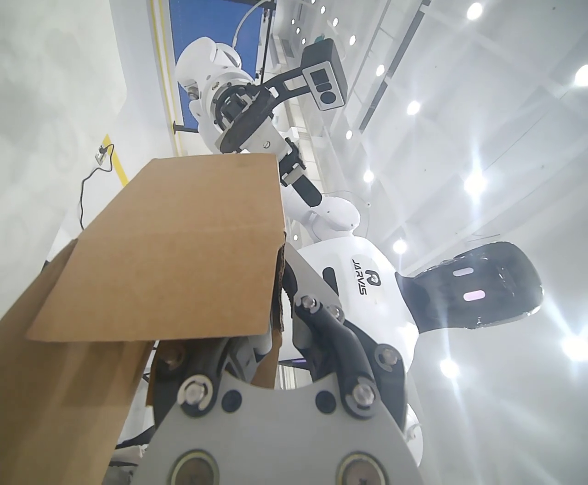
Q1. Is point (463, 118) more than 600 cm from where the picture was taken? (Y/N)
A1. N

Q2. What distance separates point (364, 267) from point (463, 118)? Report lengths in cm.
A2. 500

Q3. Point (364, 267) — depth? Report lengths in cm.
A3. 41

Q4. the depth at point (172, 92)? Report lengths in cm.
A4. 281

